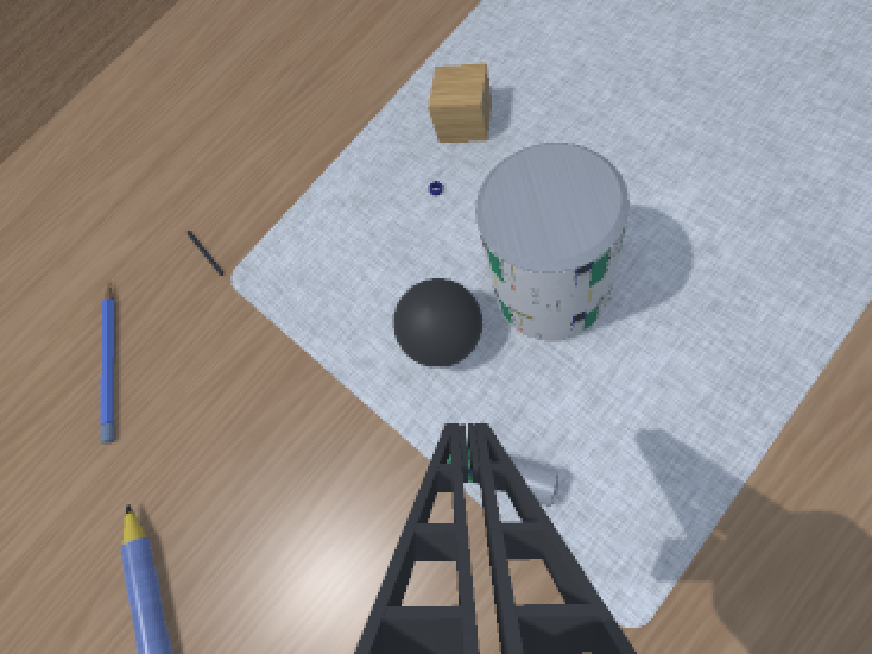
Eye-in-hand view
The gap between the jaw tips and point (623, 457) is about 18 centimeters.
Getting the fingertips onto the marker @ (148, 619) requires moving 18 centimeters left, 20 centimeters down and 8 centimeters forward.
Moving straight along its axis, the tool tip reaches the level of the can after 11 centimeters.
